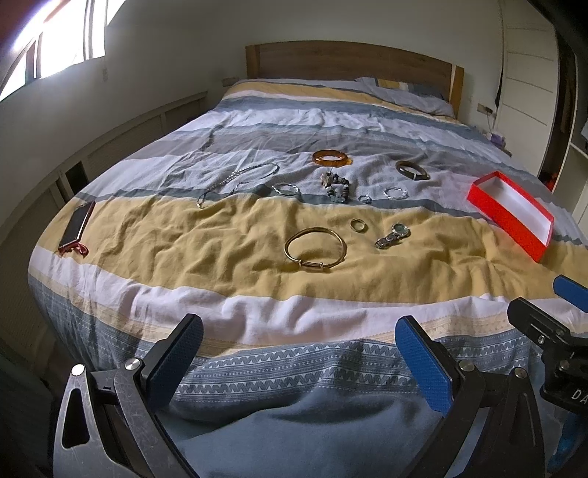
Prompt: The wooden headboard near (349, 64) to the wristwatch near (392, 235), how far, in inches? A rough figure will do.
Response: It's about 71 inches.

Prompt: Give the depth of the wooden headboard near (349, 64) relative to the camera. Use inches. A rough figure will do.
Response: Roughly 51 inches.

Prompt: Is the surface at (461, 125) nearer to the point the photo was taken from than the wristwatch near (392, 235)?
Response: no

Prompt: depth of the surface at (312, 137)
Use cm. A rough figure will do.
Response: Somewhere near 55 centimeters.

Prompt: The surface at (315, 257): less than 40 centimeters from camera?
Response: yes

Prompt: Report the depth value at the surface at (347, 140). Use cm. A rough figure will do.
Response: Around 54 centimeters.

